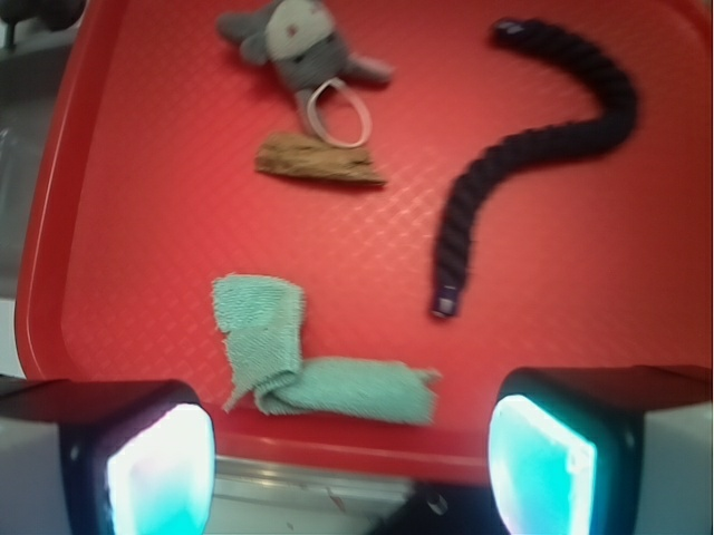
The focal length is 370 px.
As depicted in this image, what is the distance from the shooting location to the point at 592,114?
19.1cm

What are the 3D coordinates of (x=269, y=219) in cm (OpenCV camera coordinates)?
(-3.7, -2.8, 19.4)

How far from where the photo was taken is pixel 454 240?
0.569 feet

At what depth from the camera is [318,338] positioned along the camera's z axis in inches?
7.24

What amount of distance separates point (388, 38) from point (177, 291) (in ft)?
0.600

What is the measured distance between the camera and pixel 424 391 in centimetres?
15.5

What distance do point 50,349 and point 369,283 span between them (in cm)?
17.2

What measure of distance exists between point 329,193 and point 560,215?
0.394 feet

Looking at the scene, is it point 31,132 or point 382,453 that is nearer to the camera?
point 382,453

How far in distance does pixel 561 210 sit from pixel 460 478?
0.141 m

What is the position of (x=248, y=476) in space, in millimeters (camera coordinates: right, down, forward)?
(-45, 101, 179)

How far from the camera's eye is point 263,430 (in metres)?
0.168

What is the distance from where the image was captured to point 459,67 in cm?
19.9

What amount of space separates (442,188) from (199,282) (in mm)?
136

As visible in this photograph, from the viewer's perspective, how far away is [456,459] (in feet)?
0.528

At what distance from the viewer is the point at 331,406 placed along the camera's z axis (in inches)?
6.04

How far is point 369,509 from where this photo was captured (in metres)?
0.174

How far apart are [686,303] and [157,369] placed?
0.910 ft

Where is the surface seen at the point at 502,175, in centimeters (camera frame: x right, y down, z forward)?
(8.3, -5.0, 18.4)
